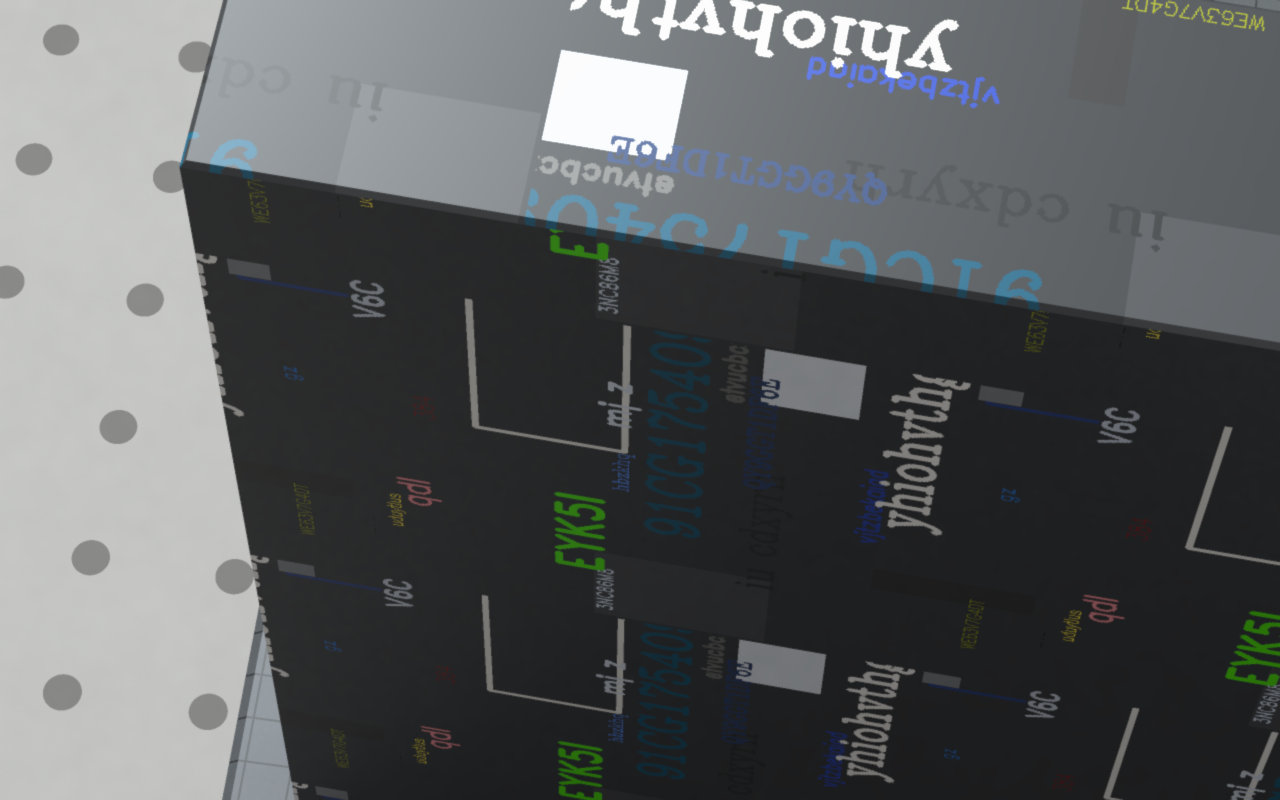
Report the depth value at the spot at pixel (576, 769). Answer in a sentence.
I'd estimate 73.4 centimetres.
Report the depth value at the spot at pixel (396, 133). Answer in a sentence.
I'd estimate 55.6 centimetres.
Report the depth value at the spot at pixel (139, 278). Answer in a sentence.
I'd estimate 173.6 centimetres.
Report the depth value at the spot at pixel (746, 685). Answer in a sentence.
I'd estimate 68.4 centimetres.
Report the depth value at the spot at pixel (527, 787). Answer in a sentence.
I'd estimate 74.7 centimetres.
